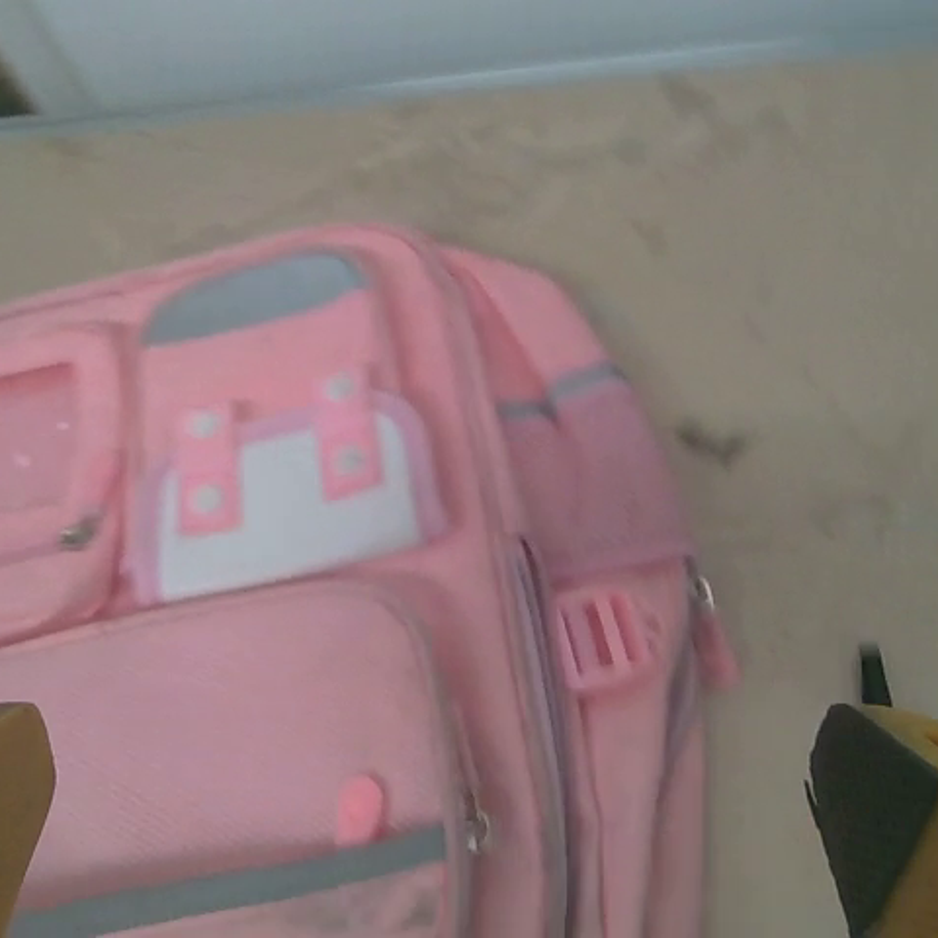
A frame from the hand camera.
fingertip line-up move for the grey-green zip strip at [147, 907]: left by 0.08 m; down by 0.13 m
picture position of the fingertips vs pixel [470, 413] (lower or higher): lower
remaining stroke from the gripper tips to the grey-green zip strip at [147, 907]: 0.06 m
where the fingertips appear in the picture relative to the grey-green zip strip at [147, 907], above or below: above
